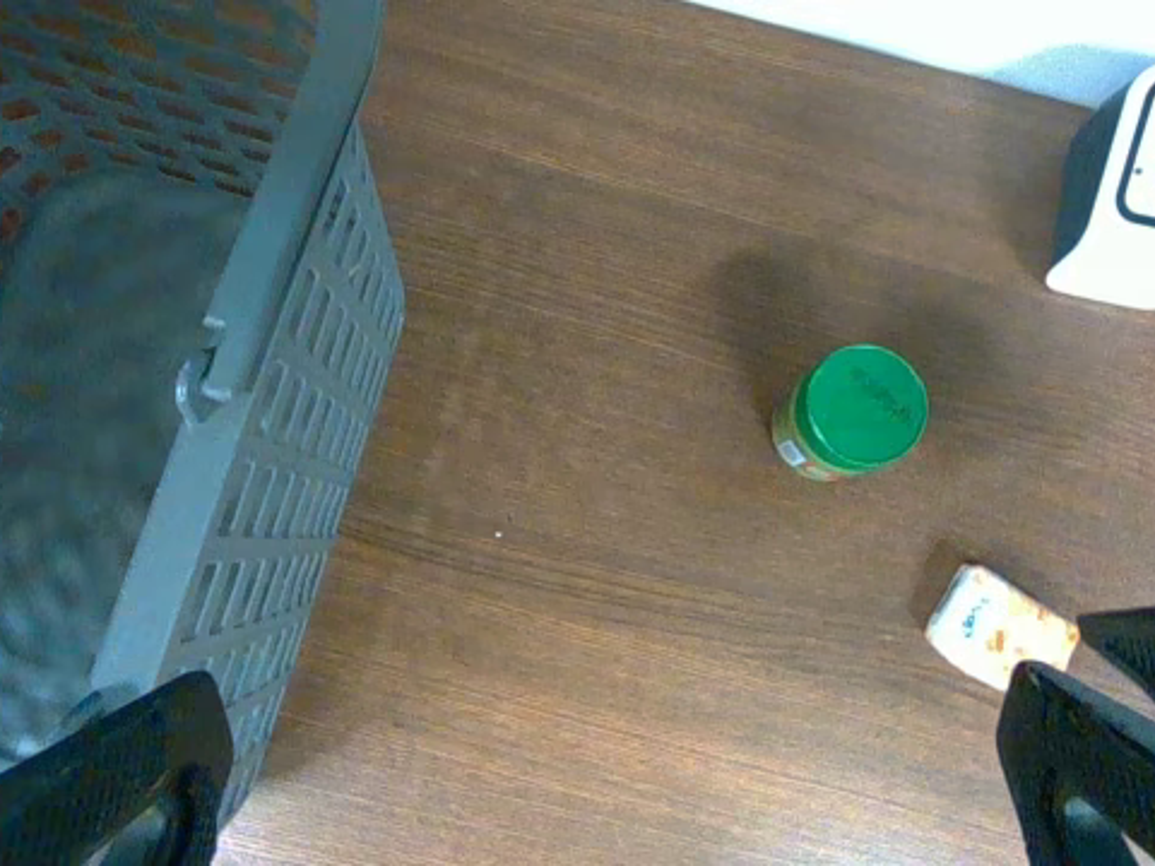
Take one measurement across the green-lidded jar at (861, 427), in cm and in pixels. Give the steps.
Physical size: about 6.5 cm
Edges: (807, 373), (894, 460)
Size in pixels = sqrt((894 - 807)^2 + (460 - 373)^2) = 123 px
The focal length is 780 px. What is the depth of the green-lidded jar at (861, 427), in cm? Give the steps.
Depth = focal length * physical size / size in pixels = 780 * 6.5 / 123 = 41.2 cm
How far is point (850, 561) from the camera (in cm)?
49.2
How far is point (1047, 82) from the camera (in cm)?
54.1
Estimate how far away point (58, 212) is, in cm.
48.6
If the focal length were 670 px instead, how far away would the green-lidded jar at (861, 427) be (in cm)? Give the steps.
Depth = focal length * physical size / size in pixels = 670 * 6.5 / 123 = 35.4 cm
